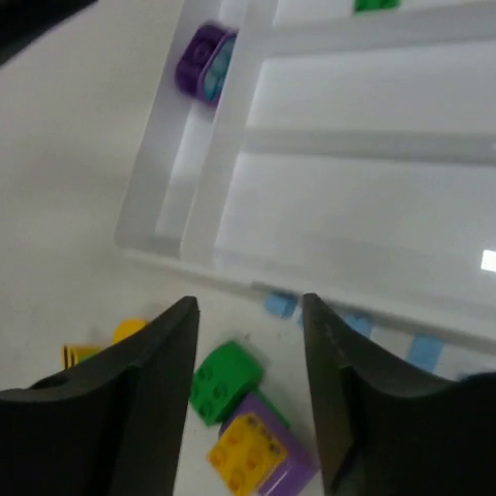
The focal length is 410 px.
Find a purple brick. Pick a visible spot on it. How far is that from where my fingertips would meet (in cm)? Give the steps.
Where the fingertips would meet: pixel (249, 303), depth ~ 14.9 cm
Purple brick: pixel (203, 50), depth ~ 30.9 cm
Ahead = object depth - fingertip depth = 30.9 - 14.9 = 16.0 cm
Right of the fingertips ~ -4.1 cm
Down from the fingertips ~ -17.2 cm
Total distance = sqrt(ahead**2 + right**2 + down**2) = sqrt(16.0**2 + (-4.1)**2 + (-17.2)**2) = 23.8 cm
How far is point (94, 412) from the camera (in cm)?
6.1
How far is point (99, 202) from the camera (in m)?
0.397
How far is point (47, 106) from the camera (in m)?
0.482
